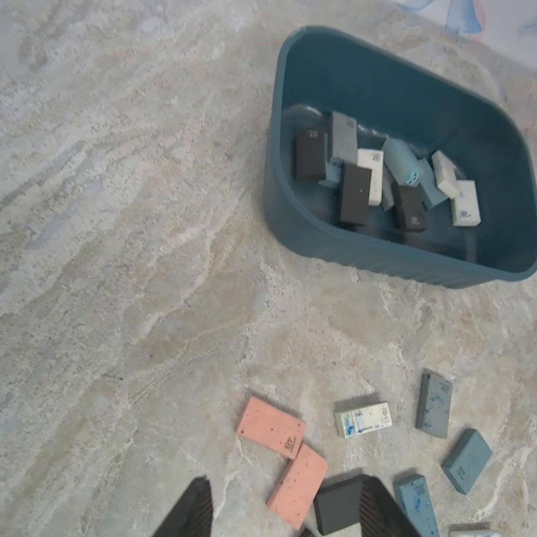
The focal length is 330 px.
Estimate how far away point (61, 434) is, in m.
0.192
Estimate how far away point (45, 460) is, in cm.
18.7
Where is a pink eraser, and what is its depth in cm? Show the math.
Location: (297, 495)
Endpoints: (283, 476), (316, 494)
Apparent span = sqrt((316 - 283)^2 + (494 - 476)^2) = 38 px
Physical span ≈ 2.5 cm
Distance = focal length * physical span / apparent span = 330 * 2.5 / 38 = 21.7 cm
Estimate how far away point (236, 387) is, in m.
0.232
